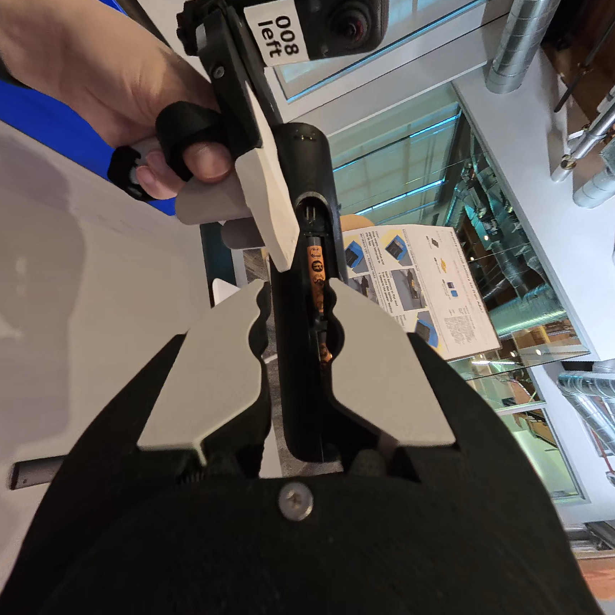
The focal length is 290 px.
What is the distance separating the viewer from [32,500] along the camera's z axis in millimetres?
234

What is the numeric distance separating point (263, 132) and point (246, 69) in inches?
1.71

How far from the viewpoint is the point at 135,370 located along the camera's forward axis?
35.9 centimetres

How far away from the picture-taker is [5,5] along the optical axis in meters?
0.132

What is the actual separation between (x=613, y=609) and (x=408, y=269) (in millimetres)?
5380

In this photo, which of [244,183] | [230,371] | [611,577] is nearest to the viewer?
[230,371]

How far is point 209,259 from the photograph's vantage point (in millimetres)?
603

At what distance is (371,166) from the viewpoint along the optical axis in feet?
14.895

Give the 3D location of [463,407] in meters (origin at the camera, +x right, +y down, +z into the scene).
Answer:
(0.038, 0.024, 0.073)

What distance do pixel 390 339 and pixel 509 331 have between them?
5.689m

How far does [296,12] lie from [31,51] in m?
0.143

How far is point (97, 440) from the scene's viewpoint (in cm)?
6.3

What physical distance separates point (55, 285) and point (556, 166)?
3.523m

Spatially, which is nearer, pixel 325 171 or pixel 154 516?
pixel 154 516

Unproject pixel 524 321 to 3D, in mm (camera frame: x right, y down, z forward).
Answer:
(3000, 177, 4102)

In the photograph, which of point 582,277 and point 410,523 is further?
point 582,277

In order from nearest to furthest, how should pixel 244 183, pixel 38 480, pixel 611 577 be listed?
pixel 244 183
pixel 38 480
pixel 611 577

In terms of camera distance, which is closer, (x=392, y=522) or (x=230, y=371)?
(x=392, y=522)

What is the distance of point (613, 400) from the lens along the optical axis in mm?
2591

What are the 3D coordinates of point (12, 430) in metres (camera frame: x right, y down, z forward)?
(-0.242, 0.100, 0.233)

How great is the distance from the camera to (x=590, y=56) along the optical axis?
6.954ft

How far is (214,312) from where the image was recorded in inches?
4.13

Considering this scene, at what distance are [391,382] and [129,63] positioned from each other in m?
0.188
